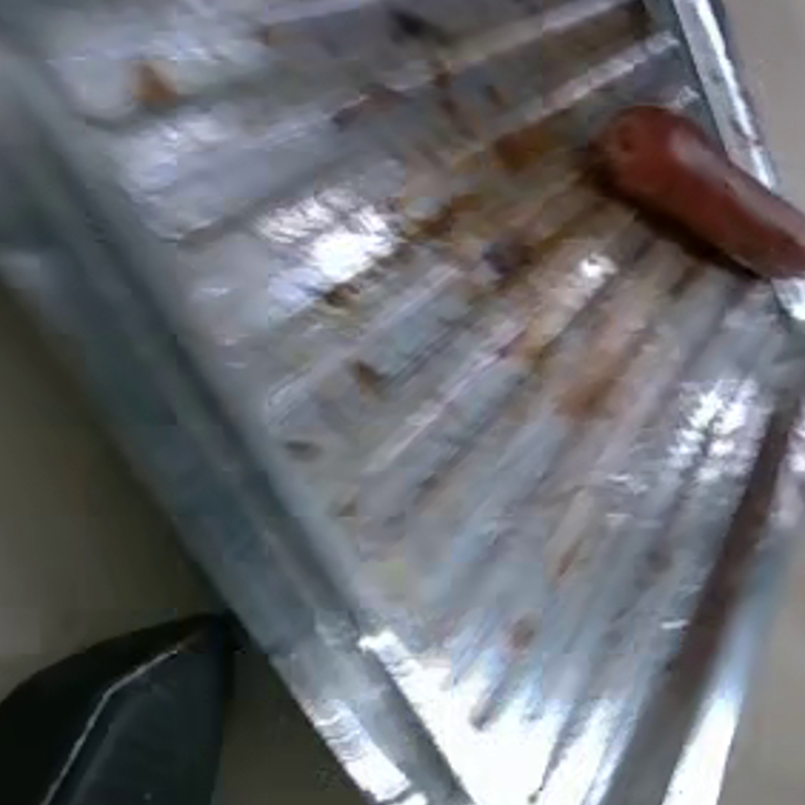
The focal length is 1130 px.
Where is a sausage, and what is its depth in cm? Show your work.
Position in the image: (660, 161)
Endpoints: (688, 229), (732, 162)
Apparent size = √((732 - 688)² + (229 - 162)²) = 80 px
Physical size ≈ 1.4 cm
Depth = focal length · physical size / apparent size = 1130 · 1.4 / 80 = 19.8 cm
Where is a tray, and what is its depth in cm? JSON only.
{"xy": [481, 446], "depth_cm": 14.3}
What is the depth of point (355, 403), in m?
0.125
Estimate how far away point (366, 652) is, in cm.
10.0
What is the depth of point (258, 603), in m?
0.092
